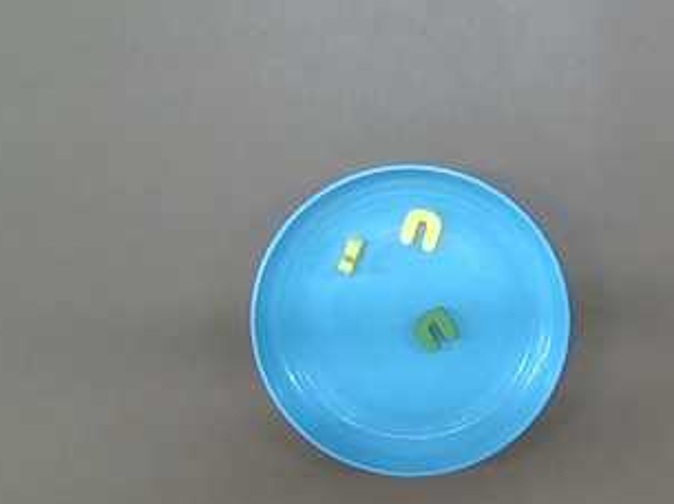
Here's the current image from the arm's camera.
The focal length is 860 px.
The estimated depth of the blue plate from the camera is 54.7 cm.
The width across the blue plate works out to 19.8 cm.
